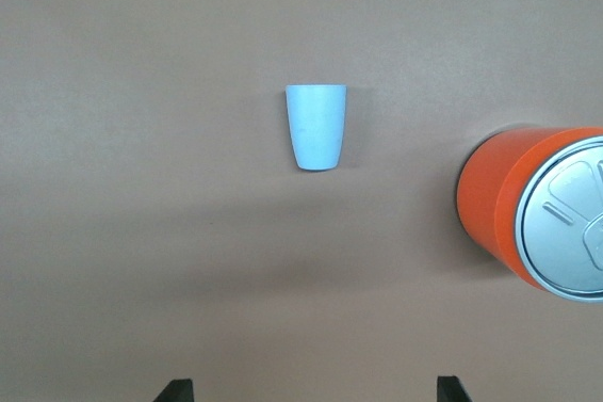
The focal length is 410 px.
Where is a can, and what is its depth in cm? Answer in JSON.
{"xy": [573, 207], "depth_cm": 39.5}
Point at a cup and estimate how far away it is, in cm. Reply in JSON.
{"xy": [315, 106], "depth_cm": 50.3}
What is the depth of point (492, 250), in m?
0.493
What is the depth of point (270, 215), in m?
0.606
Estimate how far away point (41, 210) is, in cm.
60.9
